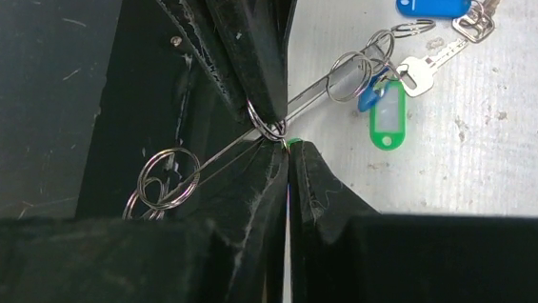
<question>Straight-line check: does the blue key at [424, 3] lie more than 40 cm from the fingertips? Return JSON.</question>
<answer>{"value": false}</answer>
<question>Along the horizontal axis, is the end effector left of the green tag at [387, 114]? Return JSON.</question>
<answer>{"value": true}</answer>
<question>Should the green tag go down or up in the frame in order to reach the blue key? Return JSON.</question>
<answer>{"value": "up"}</answer>
